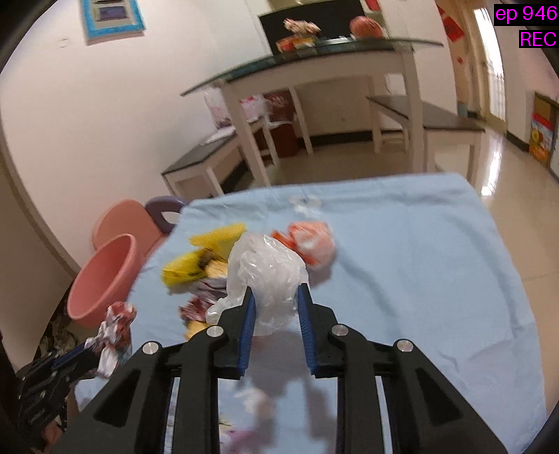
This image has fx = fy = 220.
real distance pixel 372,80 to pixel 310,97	53.6 centimetres.
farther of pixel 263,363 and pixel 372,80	Pixel 372,80.
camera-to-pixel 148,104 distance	83.8 centimetres.
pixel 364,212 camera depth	27.1 centimetres.
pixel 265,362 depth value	16.9 centimetres.
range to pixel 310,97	148.0 centimetres.
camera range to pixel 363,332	16.3 centimetres.
